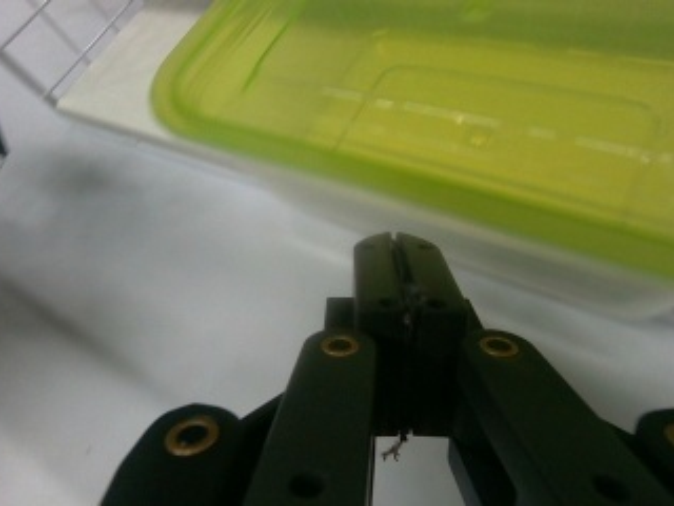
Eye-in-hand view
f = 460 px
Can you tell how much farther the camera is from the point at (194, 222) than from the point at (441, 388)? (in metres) 0.106 meters
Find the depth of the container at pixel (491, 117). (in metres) 0.154 meters
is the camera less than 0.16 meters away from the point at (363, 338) Yep
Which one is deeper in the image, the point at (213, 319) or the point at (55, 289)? The point at (55, 289)
